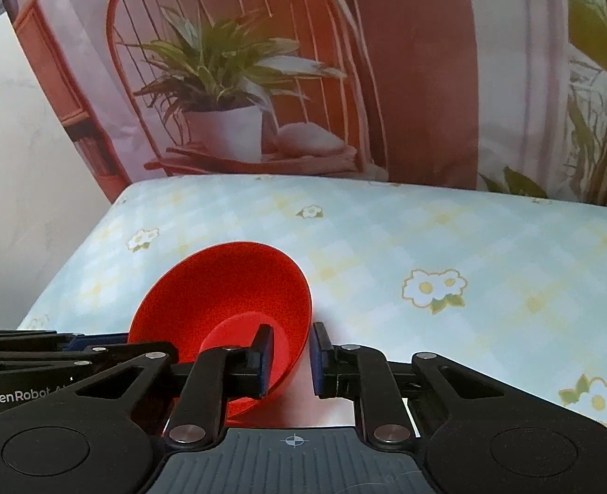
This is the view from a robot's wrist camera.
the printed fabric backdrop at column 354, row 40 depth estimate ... 30.5 cm.
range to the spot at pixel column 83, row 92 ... 53.3 cm.
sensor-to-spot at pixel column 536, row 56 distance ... 23.0 cm.
